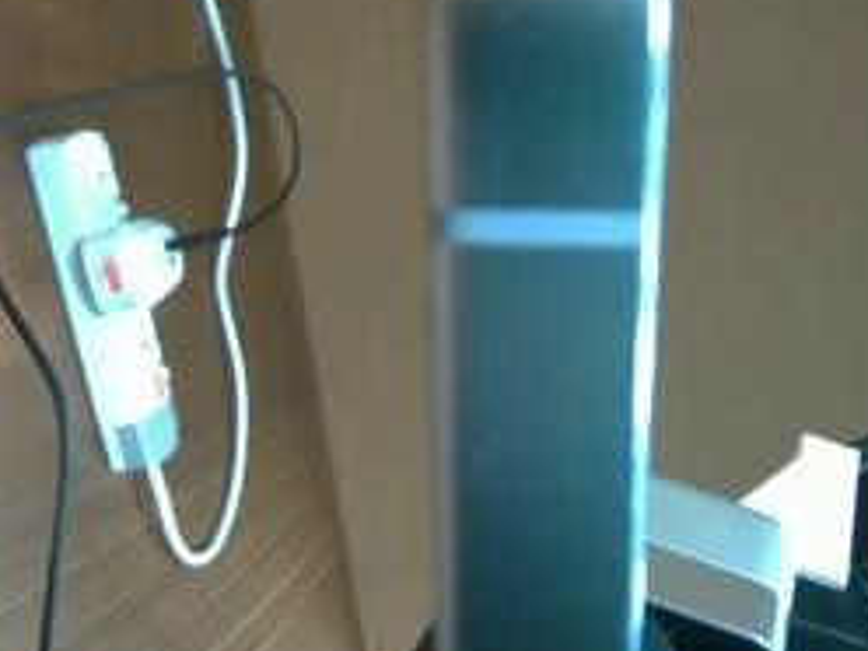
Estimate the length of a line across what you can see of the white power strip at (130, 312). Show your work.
Physical span ≈ 20.6 cm
Endpoints: (84, 133), (168, 455)
Span in pixels = sqrt((168 - 84)^2 + (455 - 133)^2) = 333 px
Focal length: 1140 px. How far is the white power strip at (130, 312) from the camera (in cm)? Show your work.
Distance from the camera = focal length * physical span / span in pixels = 1140 * 20.6 / 333 = 70.5 cm
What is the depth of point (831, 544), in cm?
17.9
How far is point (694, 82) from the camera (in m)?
0.95
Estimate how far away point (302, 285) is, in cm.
103.9
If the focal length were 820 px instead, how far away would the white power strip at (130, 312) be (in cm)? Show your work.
Distance from the camera = focal length * physical span / span in pixels = 820 * 20.6 / 333 = 50.7 cm
